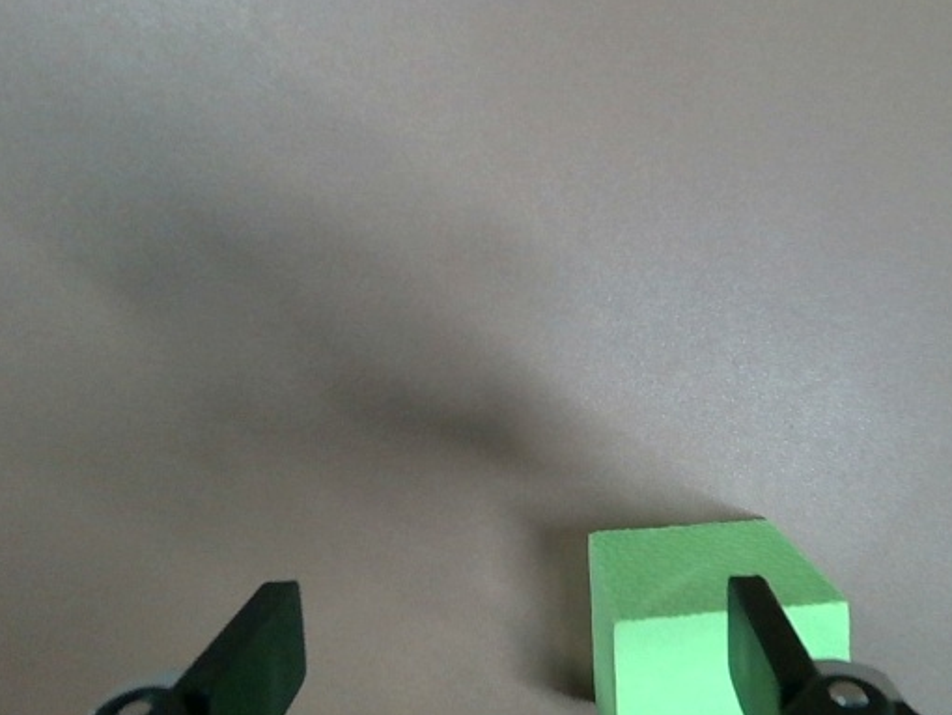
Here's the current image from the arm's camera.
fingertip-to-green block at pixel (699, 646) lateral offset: 4.4 cm right
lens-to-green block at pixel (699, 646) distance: 17.6 cm
